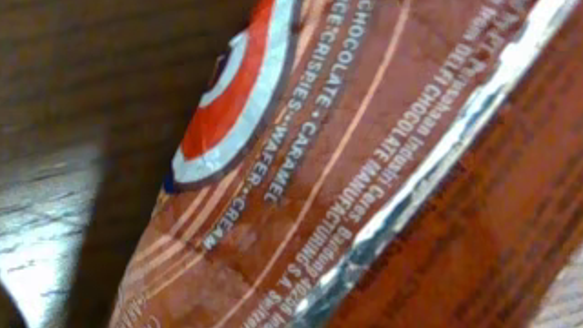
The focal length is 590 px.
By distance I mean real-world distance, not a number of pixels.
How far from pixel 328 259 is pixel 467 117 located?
0.063ft

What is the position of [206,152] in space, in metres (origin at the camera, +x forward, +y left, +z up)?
(0.071, 0.010, 0.001)

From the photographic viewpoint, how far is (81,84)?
0.250 feet

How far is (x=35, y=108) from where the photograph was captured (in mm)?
74

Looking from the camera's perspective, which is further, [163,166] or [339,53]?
[163,166]

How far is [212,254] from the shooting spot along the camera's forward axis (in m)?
0.068

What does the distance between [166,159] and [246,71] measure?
0.077 feet

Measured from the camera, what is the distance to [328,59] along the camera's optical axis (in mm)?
65

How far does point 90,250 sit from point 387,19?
5.5 centimetres

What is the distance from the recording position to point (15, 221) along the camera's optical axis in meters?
0.080

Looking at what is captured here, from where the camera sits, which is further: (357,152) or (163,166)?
(163,166)

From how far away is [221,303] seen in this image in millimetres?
66

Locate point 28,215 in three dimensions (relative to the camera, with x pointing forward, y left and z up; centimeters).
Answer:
(8.0, 3.8, -0.8)

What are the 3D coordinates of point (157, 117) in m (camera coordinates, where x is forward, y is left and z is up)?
(0.083, 0.019, 0.007)

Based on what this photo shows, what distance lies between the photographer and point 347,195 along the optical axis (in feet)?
0.205

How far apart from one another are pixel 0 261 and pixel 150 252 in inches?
1.02

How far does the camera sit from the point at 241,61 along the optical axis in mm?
71

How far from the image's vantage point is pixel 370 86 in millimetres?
63

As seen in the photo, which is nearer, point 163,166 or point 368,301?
point 368,301

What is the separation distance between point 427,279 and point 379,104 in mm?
18
